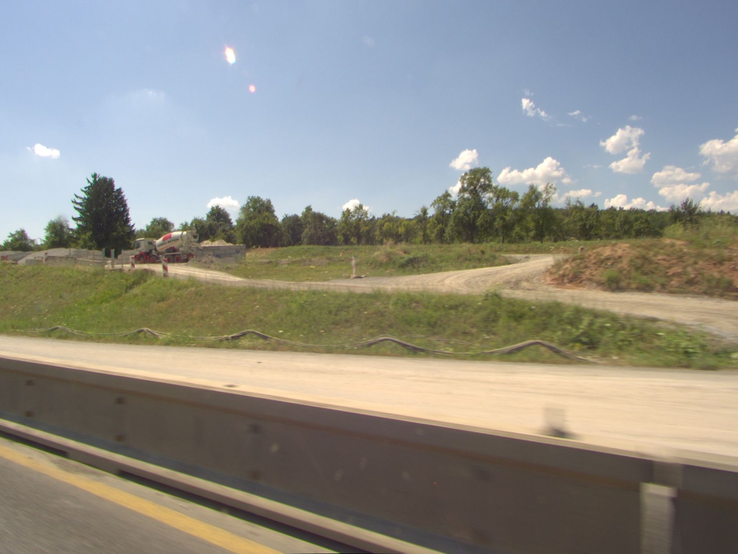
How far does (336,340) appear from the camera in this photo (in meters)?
14.5

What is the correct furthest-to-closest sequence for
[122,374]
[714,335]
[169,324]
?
[169,324], [714,335], [122,374]

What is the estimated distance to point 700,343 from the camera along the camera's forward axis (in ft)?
35.0

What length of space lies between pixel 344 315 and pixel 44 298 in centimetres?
2089

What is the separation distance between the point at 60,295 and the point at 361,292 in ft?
61.1

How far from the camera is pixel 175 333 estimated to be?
1623 cm

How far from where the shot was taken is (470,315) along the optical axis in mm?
14755

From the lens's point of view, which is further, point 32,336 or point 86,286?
point 86,286

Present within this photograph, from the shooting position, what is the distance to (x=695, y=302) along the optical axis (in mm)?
16723

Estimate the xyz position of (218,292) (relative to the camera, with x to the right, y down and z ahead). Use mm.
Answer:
(-6856, 668, 20237)

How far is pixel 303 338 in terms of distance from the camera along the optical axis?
1472 centimetres

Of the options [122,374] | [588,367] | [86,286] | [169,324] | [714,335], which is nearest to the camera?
[122,374]

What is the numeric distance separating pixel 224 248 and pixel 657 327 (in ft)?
204

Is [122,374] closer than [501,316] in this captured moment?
Yes

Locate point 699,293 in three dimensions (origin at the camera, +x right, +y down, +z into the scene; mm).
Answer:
(12059, 602, 17351)

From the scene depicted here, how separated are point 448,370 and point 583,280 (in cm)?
1347

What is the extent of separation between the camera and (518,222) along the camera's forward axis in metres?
75.6

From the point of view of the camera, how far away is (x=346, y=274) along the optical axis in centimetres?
2935

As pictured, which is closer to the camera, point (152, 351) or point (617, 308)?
point (152, 351)

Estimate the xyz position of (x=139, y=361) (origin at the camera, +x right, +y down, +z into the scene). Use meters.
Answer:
(-4.96, 1.75, 9.47)

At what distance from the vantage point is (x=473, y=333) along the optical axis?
45.7 feet

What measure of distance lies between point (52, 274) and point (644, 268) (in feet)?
112

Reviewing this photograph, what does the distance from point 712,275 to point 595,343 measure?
8563mm
